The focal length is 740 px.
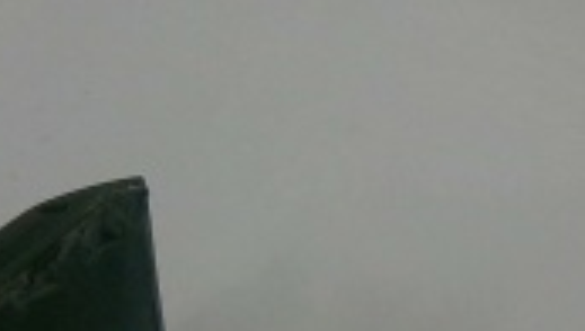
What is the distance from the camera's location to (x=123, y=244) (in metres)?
0.086

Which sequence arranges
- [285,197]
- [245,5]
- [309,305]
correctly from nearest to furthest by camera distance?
[309,305]
[285,197]
[245,5]

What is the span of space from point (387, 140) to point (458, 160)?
22mm

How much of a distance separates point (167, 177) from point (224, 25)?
0.067 m

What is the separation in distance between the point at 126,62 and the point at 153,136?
0.035 m

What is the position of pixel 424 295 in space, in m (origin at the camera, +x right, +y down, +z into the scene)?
(0.032, 0.032, 0.176)

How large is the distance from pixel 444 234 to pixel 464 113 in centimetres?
4.7

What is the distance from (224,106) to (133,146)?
0.092 feet

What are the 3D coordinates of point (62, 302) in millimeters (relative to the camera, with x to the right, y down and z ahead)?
(-21, 13, 76)

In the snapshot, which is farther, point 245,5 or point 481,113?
point 245,5

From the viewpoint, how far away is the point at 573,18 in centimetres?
24.6

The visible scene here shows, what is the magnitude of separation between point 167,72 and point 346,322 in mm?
105

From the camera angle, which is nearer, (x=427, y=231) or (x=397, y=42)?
(x=427, y=231)

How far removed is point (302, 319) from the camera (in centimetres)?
17.5

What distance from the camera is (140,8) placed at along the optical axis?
0.261 meters

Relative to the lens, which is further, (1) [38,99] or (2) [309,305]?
(1) [38,99]

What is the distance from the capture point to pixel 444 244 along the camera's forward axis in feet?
0.608

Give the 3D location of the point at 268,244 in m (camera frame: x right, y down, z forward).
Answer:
(-0.005, 0.020, 0.190)

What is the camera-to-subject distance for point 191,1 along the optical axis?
0.262m

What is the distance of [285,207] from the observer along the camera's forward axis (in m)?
0.198

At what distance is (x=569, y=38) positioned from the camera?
23.9cm

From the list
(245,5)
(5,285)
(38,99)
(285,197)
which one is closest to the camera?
(5,285)

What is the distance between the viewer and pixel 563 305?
0.170 metres
